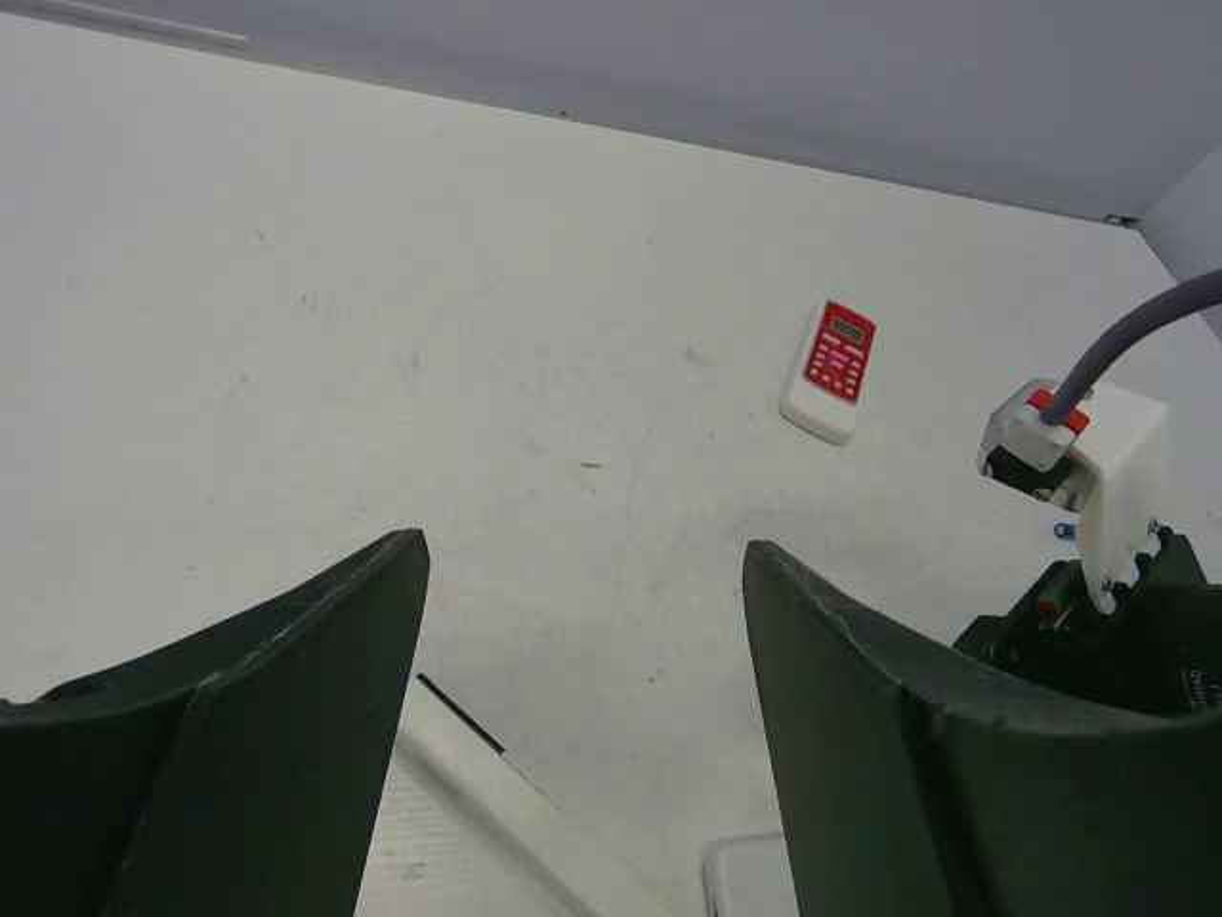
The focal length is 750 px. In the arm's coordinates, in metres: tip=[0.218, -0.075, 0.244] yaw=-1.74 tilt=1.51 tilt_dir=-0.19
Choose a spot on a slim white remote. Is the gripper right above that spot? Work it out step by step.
Slim white remote: at (825, 381)
Spot straight below the gripper: (443, 797)
Offset right in the image ≈ 0.223 m
Offset up in the image ≈ 0.283 m
Image right, in the arm's axes = (cos(yaw), sin(yaw)) = (cos(-1.74), sin(-1.74)) = (-0.168, -0.986)
Image up, in the arm's axes = (-sin(yaw), cos(yaw)) = (0.986, -0.168)
Move = offset right × image right + offset up × image up = 0.223 × (-0.168, -0.986) + 0.283 × (0.986, -0.168) = (0.242, -0.267) m
New position = tip + move = (0.218, -0.075) + (0.242, -0.267) = (0.460, -0.342) m
Length of the move = √(0.242² + (-0.267)²) = 0.360 m
Lined up (within 0.02 m)? 0.360 ≥ 0.02, so no
